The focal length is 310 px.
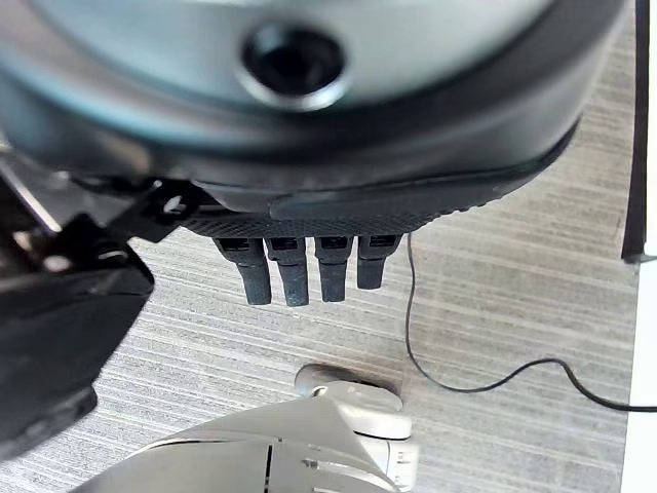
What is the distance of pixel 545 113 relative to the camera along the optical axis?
58mm

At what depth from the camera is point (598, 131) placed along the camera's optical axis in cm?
60.3

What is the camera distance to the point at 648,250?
56.9 cm

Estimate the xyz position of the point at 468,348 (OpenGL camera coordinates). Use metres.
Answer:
(0.267, -0.169, -0.580)

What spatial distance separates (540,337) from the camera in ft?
1.883

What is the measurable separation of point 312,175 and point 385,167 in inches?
0.58

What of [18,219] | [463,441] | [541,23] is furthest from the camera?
[463,441]

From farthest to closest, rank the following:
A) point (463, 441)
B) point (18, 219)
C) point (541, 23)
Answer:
point (463, 441) → point (18, 219) → point (541, 23)

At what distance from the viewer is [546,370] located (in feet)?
1.857

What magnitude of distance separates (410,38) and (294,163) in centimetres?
2.7

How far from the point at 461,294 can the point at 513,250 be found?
0.132m

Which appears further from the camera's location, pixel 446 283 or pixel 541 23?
pixel 446 283

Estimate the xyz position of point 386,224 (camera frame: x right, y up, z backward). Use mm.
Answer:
(17, 10, -89)

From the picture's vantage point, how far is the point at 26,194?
65 mm

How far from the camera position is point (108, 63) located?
0.145 ft

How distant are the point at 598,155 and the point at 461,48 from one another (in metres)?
0.772

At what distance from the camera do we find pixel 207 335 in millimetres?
611

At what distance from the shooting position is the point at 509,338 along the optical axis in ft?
1.893

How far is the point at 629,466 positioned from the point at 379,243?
76.2cm

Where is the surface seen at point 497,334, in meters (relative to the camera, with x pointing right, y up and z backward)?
(0.320, -0.142, -0.579)

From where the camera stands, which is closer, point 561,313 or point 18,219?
point 18,219

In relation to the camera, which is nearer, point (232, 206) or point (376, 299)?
point (232, 206)
